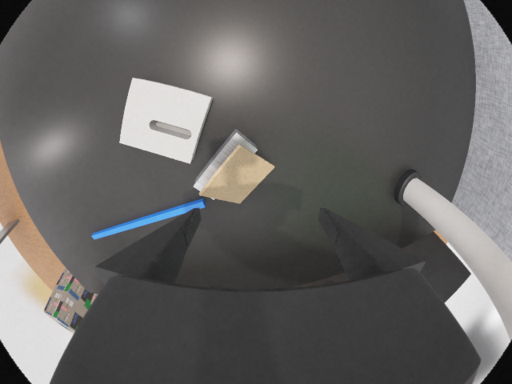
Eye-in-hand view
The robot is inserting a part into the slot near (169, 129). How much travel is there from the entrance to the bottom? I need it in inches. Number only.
0.9
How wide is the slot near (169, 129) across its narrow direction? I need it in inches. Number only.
0.5
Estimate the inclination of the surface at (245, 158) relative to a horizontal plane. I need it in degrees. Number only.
34
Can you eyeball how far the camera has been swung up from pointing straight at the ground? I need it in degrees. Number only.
30
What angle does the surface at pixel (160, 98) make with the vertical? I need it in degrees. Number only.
90
